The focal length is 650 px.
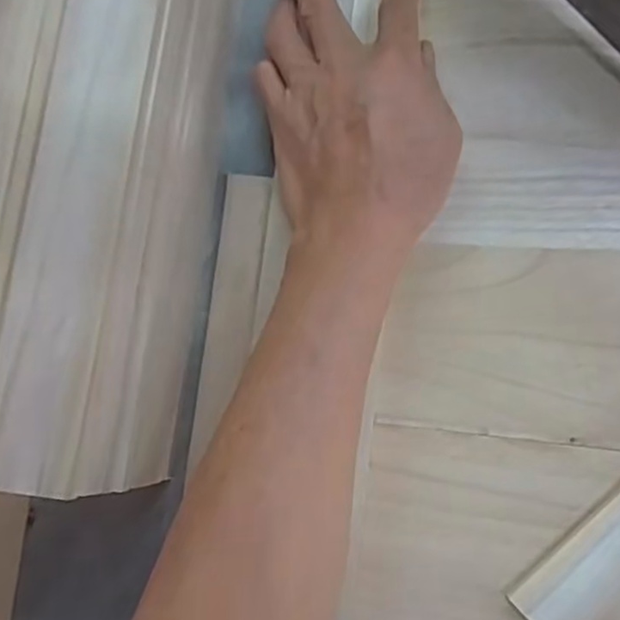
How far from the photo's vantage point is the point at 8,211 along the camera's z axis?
0.837ft

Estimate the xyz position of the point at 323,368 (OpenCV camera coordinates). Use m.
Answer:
(0.007, 0.024, 0.258)

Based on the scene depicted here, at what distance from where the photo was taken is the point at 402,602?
30.2cm

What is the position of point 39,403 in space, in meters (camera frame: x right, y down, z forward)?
(-0.097, 0.036, 0.248)

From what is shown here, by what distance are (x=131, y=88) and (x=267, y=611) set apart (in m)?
0.20

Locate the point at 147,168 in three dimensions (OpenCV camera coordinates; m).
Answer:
(-0.064, -0.055, 0.277)

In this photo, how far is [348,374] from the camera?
267 millimetres

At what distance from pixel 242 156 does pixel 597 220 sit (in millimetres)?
188

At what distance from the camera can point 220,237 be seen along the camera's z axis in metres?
0.35

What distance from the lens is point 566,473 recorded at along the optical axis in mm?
301

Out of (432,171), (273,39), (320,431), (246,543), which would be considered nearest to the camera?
(246,543)

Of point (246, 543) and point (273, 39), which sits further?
point (273, 39)

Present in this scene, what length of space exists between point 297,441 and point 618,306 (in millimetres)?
177

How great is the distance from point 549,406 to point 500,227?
93 millimetres

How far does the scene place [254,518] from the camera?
0.23 m

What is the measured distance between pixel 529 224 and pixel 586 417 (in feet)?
0.33

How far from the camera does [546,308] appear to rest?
31.3 centimetres

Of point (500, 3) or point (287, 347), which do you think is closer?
point (287, 347)

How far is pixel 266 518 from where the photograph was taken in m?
0.23

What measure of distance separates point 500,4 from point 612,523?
0.27 meters

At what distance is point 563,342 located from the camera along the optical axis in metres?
0.31

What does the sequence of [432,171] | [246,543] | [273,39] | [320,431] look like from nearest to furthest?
[246,543] → [320,431] → [432,171] → [273,39]

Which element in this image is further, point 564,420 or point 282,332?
point 564,420
